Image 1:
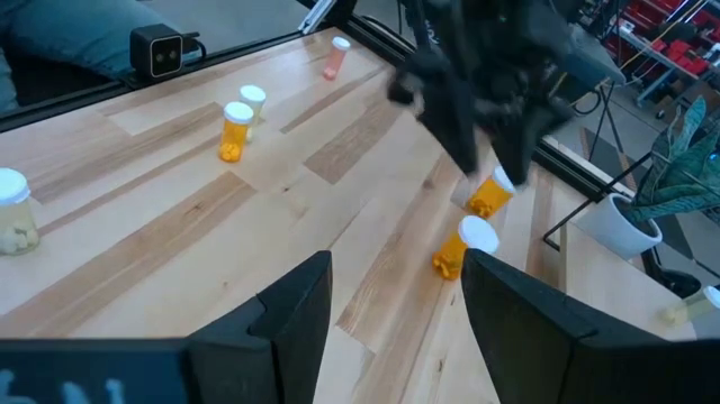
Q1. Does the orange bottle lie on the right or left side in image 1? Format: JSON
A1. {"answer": "left"}

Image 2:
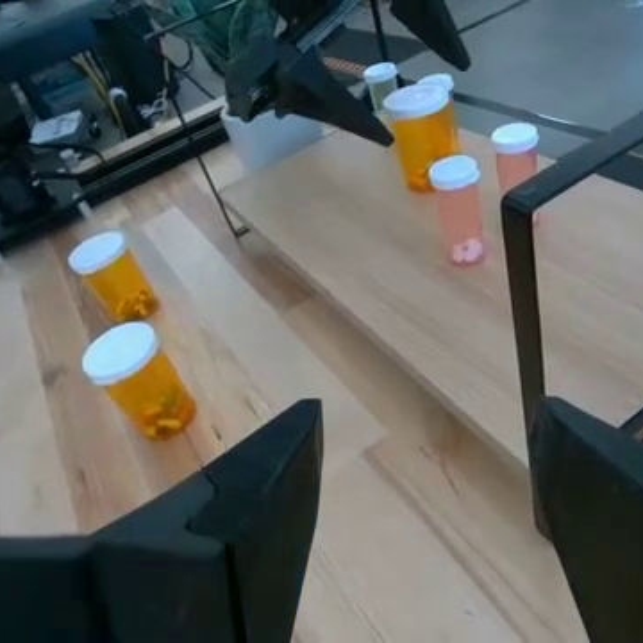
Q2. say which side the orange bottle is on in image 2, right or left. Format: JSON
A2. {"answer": "right"}

